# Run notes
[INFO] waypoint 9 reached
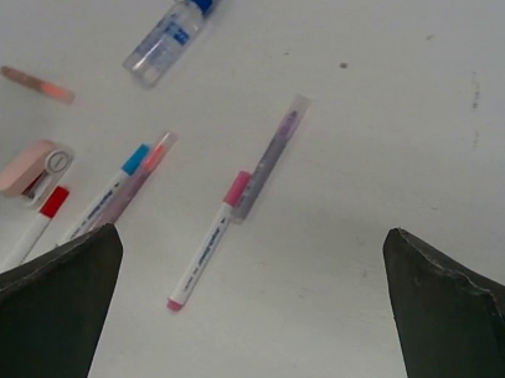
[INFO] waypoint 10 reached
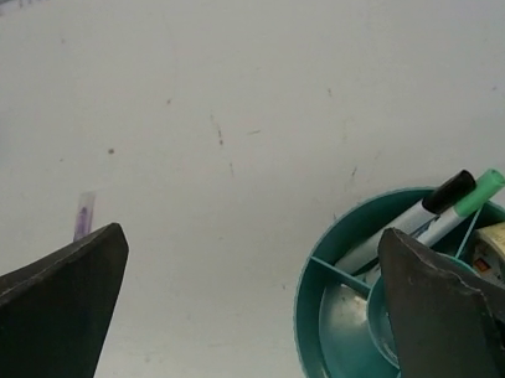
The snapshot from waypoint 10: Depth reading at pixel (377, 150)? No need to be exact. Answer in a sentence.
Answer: Pixel (377, 150) sits 40 centimetres from the camera.
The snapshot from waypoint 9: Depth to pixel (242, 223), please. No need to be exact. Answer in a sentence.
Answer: The z-distance from the camera to pixel (242, 223) is 39 centimetres.
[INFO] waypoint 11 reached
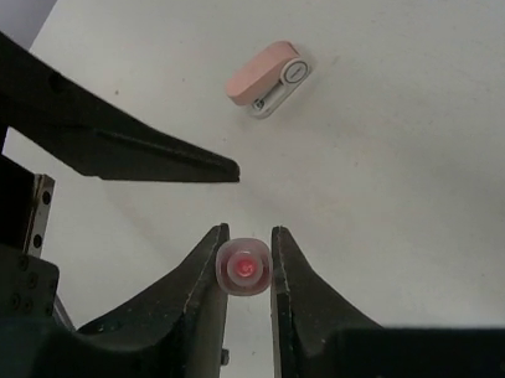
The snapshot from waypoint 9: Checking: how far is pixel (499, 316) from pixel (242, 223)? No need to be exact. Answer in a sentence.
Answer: distance from pixel (499, 316) to pixel (242, 223) is roughly 31 centimetres
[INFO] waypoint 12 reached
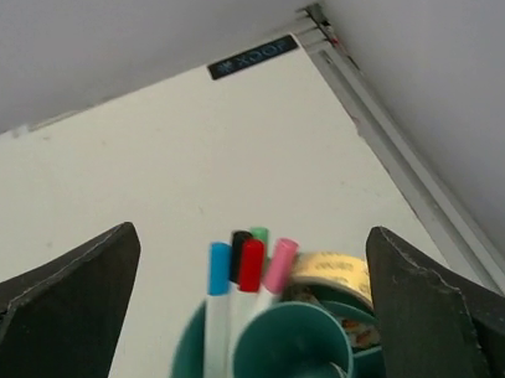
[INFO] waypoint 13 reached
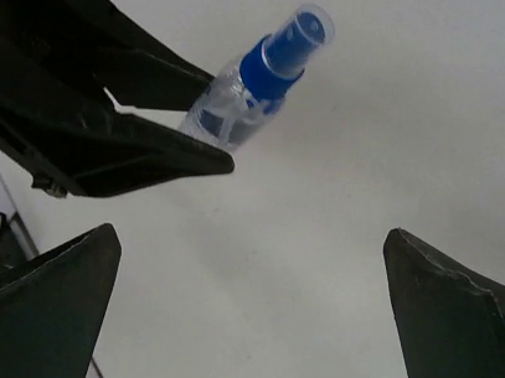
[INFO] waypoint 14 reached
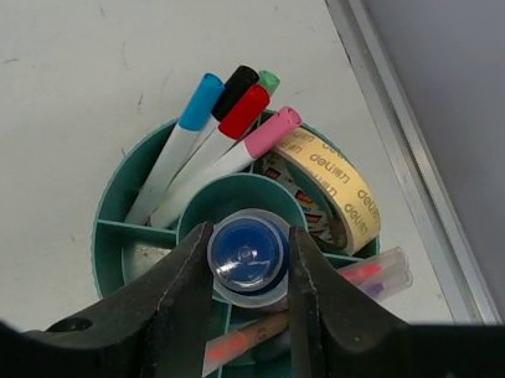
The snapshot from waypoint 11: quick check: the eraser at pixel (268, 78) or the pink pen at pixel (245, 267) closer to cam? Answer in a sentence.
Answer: Of the two, the eraser at pixel (268, 78) and the pink pen at pixel (245, 267), the one nearest the camera is the pink pen.
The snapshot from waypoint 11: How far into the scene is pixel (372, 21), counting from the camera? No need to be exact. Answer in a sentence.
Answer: Pixel (372, 21) appears at a camera distance of 37 centimetres.
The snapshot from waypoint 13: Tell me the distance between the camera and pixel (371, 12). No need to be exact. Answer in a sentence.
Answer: The scene depth at pixel (371, 12) is 46 centimetres.
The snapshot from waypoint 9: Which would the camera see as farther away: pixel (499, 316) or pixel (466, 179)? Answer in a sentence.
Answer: Of pixel (499, 316) and pixel (466, 179), the one sitting further away is pixel (466, 179).
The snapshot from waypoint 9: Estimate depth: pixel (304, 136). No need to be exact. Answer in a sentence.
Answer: The distance from the camera to pixel (304, 136) is 40 centimetres.
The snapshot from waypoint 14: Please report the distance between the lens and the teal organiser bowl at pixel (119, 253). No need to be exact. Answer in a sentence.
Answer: The teal organiser bowl at pixel (119, 253) is at a depth of 28 centimetres.
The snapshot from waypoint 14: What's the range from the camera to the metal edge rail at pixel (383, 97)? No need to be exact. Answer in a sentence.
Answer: The camera sees the metal edge rail at pixel (383, 97) at a depth of 40 centimetres.
